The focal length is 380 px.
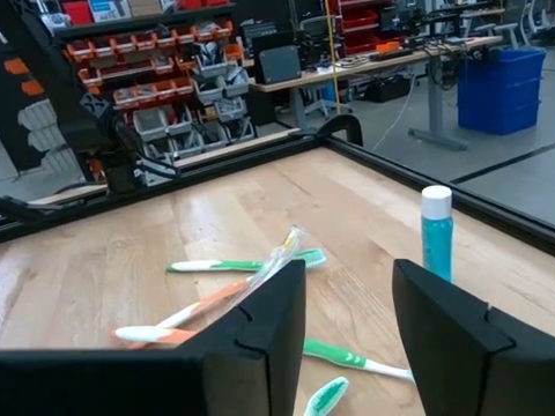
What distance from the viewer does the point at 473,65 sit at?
112.64 inches

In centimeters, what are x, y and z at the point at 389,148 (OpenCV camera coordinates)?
(95.5, -50.7, 311.6)

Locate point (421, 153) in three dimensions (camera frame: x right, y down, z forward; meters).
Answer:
(1.145, -0.436, 2.875)

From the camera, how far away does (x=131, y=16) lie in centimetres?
200.6

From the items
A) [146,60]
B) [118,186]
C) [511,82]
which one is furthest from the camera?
[511,82]

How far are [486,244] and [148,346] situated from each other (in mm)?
327

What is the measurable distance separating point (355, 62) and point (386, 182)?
7.037 feet

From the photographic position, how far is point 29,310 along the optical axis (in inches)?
16.63

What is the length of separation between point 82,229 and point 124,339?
0.315 meters

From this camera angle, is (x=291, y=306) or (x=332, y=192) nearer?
(x=291, y=306)

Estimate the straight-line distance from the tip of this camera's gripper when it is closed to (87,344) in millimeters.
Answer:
325

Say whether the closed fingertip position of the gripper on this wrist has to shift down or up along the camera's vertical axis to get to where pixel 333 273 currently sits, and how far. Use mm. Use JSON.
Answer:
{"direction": "down", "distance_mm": 45}

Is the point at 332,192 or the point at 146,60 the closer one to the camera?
the point at 332,192

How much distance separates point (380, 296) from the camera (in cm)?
32.2

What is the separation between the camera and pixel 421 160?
2.759m

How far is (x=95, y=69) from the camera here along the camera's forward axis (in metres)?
2.056

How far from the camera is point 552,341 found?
57 millimetres

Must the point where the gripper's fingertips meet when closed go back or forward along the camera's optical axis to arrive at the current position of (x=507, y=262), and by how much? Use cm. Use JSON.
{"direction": "forward", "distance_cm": 21.6}

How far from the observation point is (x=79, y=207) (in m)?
0.630

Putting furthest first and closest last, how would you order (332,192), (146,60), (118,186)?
(146,60)
(118,186)
(332,192)

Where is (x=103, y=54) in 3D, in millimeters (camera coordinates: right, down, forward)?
(-879, -782, 1996)

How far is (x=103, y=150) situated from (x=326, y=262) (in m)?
0.430

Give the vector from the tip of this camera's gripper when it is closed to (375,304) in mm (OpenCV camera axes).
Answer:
(64, 64, 208)

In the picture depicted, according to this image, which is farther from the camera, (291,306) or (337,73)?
(337,73)

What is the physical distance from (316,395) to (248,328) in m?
0.198

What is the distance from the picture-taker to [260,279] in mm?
370

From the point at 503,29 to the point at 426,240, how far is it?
4.904 metres
